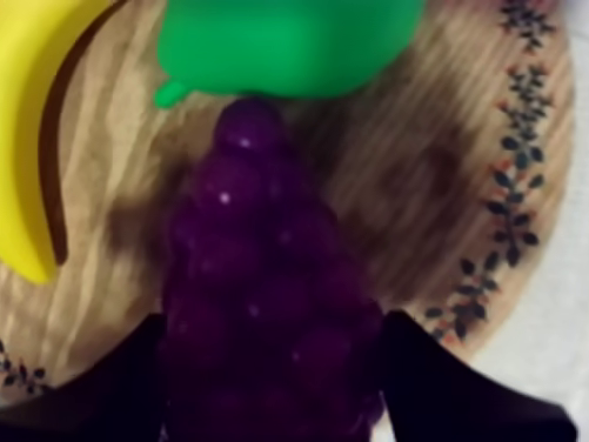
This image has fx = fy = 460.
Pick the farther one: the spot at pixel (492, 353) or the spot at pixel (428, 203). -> The spot at pixel (492, 353)
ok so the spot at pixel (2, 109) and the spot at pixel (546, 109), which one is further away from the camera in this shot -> The spot at pixel (546, 109)
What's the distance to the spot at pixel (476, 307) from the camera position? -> 16.6 centimetres
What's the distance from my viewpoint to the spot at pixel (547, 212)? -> 15.3 centimetres
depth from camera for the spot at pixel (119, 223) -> 16.2 centimetres
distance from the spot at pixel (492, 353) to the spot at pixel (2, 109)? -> 21.2 centimetres
